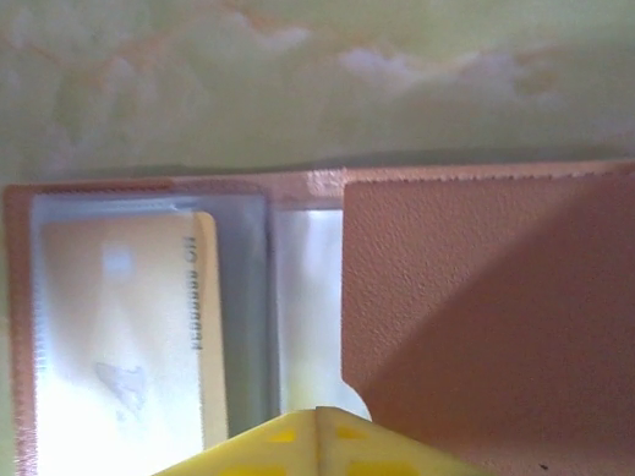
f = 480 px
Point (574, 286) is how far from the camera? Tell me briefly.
8.3 cm from the camera.
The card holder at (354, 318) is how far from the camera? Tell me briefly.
9.3 cm from the camera.
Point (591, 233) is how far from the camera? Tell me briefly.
8.3 cm from the camera.
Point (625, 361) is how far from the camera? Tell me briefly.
8.2 cm from the camera.
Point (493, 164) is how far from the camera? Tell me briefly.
9.0 cm from the camera.
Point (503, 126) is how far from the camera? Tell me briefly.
9.0 cm from the camera.
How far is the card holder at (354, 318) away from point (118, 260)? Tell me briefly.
~6.0 cm
